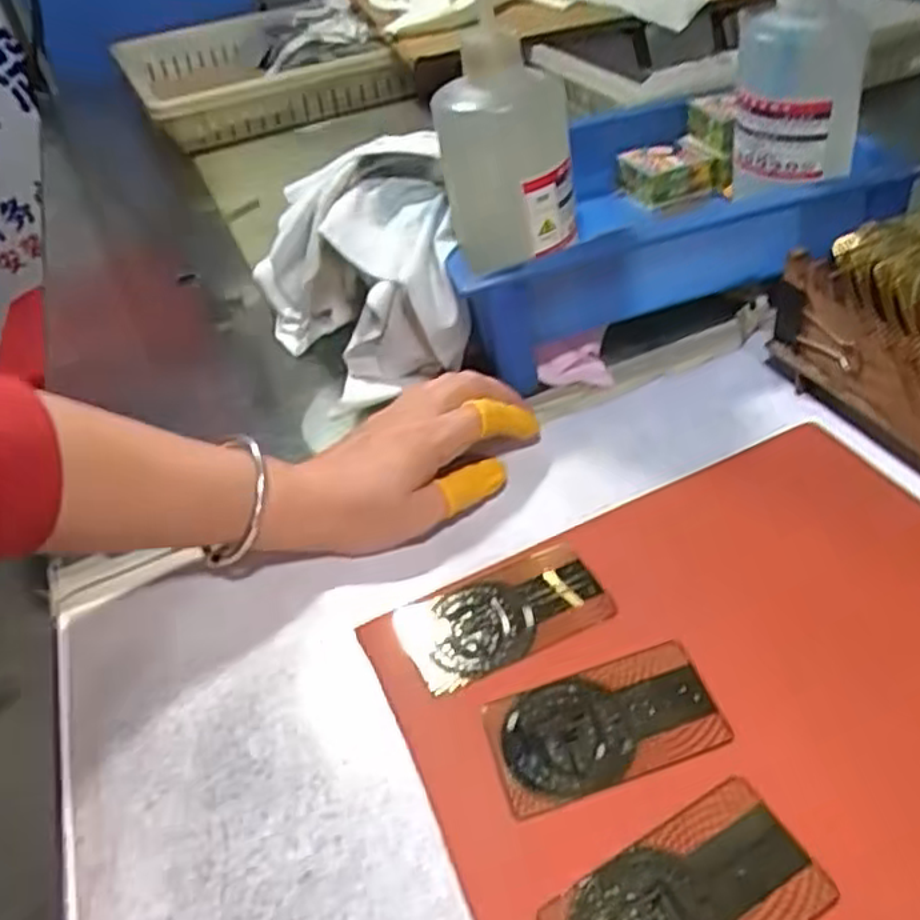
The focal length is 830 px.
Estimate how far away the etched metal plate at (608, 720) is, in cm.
31.9
